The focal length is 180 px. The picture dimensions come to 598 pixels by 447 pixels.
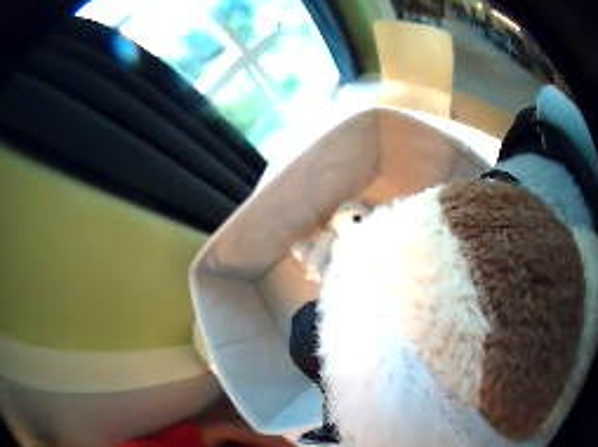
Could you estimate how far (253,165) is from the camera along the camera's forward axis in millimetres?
637

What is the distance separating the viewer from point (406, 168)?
0.253 meters

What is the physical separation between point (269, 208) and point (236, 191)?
0.370 metres

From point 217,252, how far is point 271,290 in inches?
5.50

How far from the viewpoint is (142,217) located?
0.290 metres

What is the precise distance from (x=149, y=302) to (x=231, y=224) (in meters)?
0.322

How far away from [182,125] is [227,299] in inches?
18.42

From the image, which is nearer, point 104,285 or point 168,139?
point 104,285

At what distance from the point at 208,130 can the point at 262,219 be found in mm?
409

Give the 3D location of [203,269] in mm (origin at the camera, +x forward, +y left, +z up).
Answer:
(251, 145, -72)

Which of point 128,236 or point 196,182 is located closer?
point 128,236

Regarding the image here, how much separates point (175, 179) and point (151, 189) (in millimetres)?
67

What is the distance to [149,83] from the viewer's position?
0.288 metres

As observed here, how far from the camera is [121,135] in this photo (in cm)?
25.5

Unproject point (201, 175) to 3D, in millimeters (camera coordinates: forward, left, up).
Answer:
(474, 279, 146)

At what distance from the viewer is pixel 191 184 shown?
43.2 cm

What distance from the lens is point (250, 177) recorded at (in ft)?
2.045

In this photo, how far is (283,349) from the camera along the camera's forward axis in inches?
10.30

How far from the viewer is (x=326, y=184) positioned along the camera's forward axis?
28.3cm

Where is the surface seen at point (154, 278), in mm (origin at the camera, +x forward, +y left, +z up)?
(316, 321, -127)

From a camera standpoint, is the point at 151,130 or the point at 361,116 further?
the point at 151,130
